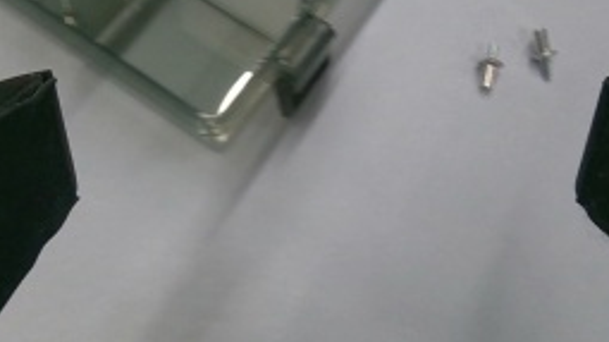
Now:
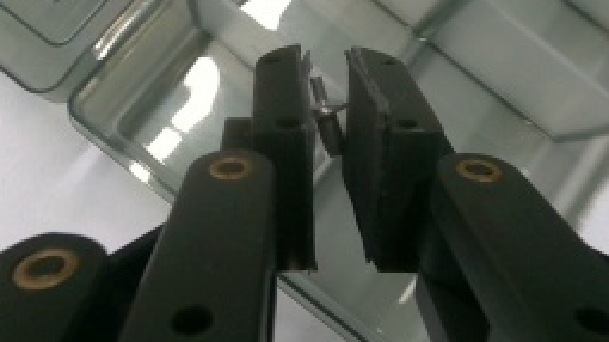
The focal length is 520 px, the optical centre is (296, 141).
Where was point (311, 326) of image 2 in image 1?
[133, 129]
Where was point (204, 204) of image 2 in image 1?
on the gripper
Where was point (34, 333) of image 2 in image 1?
on the gripper
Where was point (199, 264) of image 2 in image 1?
on the gripper
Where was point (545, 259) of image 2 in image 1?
on the gripper
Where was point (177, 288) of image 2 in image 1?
on the gripper
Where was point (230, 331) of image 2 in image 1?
on the gripper
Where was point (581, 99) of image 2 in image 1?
out of view
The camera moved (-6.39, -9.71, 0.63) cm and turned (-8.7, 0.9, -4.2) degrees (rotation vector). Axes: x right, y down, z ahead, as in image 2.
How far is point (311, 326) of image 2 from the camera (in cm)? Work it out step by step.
In image 1: (133, 129)
Lens distortion: small
Without the rotation = (133, 129) rotated by (8.7, -0.9, 4.2) degrees = (125, 36)
Disparity in y = 36 - 326 = -290 px
Pixels from centre = 36 - 141 = -105 px
Depth = (focal length · move down - pixels from centre · move ahead) / disparity = (520 · (-9.71) - (-105) · 0.63) / (-290) = (-5049.2 - (-66.15)) / (-290) = -4983.05 / (-290) = 17.2 cm
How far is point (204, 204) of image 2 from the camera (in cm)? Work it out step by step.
In image 1: it moves with the camera, so can't triangulate
Estimated depth ≈ 7.2 cm
